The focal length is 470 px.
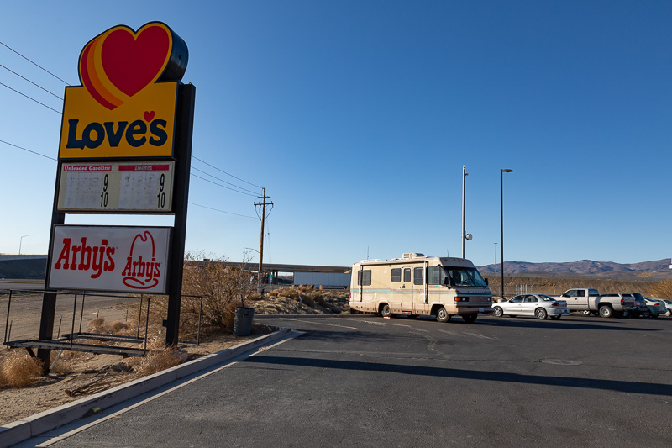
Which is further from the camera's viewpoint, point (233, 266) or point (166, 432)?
point (233, 266)

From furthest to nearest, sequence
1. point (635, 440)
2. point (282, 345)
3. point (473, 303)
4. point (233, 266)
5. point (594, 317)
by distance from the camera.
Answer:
point (594, 317) → point (473, 303) → point (233, 266) → point (282, 345) → point (635, 440)

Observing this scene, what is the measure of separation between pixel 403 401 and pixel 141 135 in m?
7.87

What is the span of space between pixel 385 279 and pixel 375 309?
1.71 meters

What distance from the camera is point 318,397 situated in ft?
21.8

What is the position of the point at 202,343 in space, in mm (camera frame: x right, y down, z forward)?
(-3309, 2964, 11594)

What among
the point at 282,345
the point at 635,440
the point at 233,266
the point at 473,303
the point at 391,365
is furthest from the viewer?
the point at 473,303

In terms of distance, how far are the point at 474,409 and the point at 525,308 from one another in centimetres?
2090

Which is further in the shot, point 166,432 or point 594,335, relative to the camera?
point 594,335

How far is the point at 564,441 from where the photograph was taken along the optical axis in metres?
4.94

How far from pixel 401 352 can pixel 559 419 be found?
5463 mm

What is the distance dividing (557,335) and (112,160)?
1422cm

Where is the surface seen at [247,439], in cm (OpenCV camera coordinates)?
(-93, 226, 489)

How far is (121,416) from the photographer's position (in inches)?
225

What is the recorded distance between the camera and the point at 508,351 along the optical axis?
1145 centimetres

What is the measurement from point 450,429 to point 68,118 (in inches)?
408

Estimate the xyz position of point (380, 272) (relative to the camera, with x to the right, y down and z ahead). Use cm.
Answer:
(215, 237, 2272)

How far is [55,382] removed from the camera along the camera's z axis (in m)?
8.77

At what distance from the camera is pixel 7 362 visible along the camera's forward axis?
8594mm

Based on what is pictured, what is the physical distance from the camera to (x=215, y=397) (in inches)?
258

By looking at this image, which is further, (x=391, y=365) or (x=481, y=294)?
(x=481, y=294)

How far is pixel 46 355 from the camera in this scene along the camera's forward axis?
9.76m

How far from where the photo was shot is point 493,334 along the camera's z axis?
15.6 m
